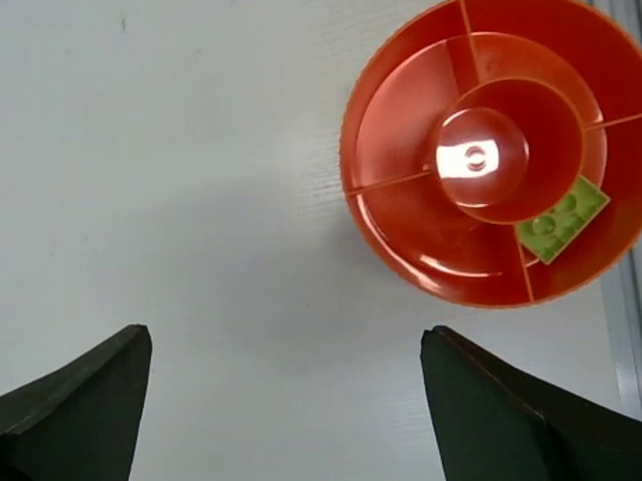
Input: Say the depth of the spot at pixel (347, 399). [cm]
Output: about 38.2 centimetres
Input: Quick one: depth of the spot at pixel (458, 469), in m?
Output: about 0.119 metres
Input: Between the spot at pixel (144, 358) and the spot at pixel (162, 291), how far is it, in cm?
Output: about 25.8 centimetres
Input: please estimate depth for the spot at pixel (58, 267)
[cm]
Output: about 39.8 centimetres
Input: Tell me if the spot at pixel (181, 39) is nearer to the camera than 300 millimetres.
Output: nope
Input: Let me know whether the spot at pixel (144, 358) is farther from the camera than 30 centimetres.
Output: nope
